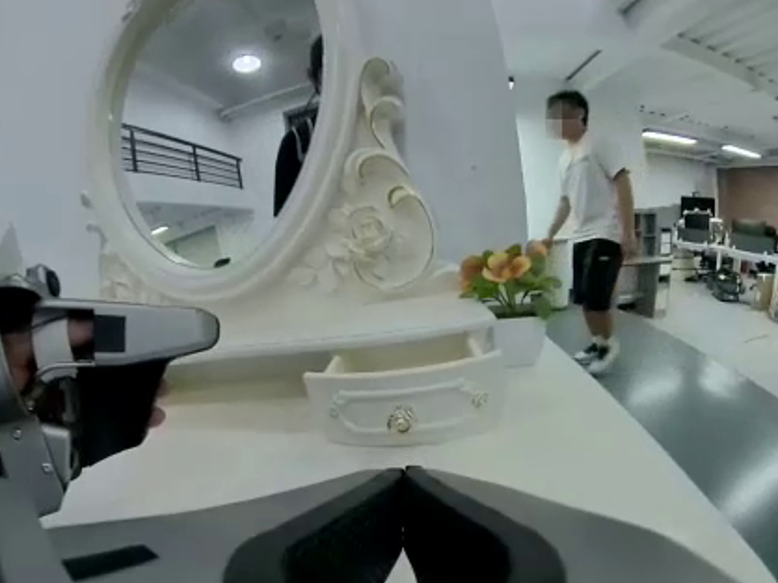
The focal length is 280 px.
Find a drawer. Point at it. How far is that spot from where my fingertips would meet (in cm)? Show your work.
Where the fingertips would meet: pixel (388, 458), depth ≈ 10.7 cm
Drawer: pixel (427, 392), depth ≈ 22.0 cm
Ahead = object depth - fingertip depth = 22.0 - 10.7 = 11.3 cm
Right of the fingertips ≈ 2.4 cm
Down from the fingertips ≈ -0.1 cm
Distance = √(ahead² + right² + down²) = √(11.3² + 2.4² + (-0.1)²) = 11.6 cm
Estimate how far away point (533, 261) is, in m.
0.31
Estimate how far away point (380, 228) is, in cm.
33.9
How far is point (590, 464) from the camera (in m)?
0.18
